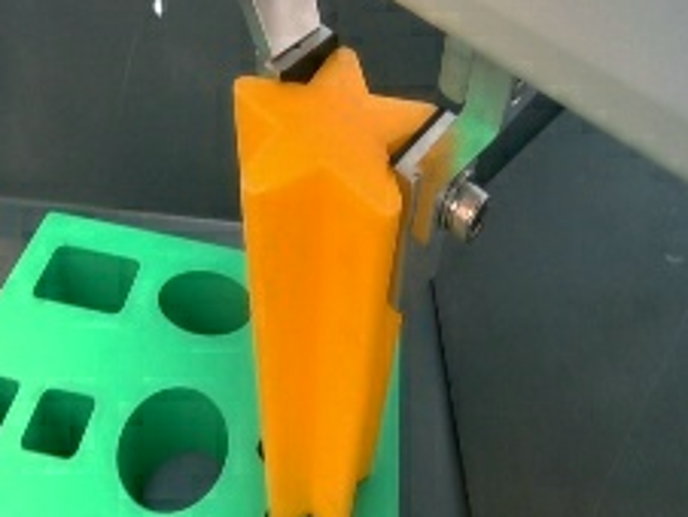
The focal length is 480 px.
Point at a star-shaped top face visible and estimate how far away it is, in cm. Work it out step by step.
Location: (333, 123)
Opposite edges: (244, 111), (406, 137)
Size in the image = √((406 - 244)² + (137 - 111)²) = 164 px
Real size ≈ 4.3 cm
Distance = focal length · real size / size in the image = 480 · 4.3 / 164 = 12.6 cm
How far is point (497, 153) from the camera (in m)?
0.369
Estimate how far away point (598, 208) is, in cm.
29.4
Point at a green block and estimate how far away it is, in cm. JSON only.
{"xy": [108, 357], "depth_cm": 25.1}
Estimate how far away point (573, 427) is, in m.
0.252
